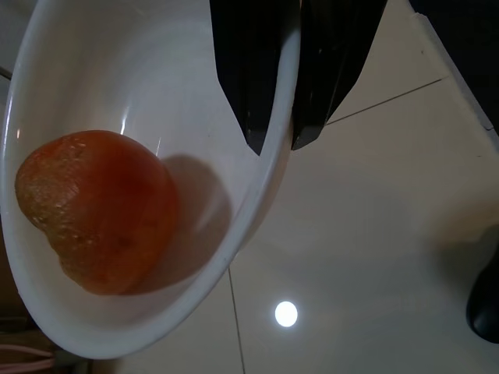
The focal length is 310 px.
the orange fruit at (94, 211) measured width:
5.0cm.
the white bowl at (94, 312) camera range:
11.9cm.
